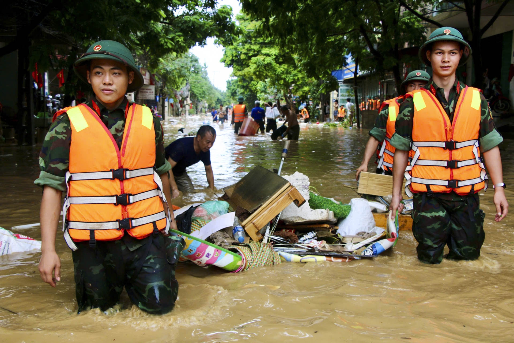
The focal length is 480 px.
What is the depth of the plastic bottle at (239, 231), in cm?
440.2
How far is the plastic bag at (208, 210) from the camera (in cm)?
473.4
